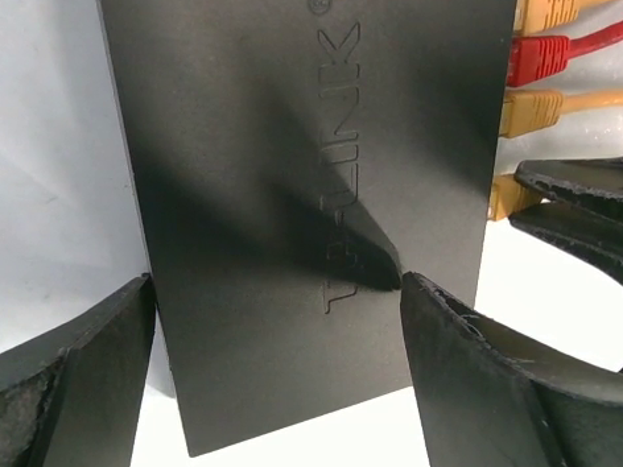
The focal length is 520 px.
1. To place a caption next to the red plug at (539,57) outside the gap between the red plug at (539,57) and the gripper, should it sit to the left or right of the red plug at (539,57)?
right
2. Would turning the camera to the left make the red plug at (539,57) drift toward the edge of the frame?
yes
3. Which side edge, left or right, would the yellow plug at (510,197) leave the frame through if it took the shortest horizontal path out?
right
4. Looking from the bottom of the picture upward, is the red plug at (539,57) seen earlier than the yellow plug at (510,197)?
no
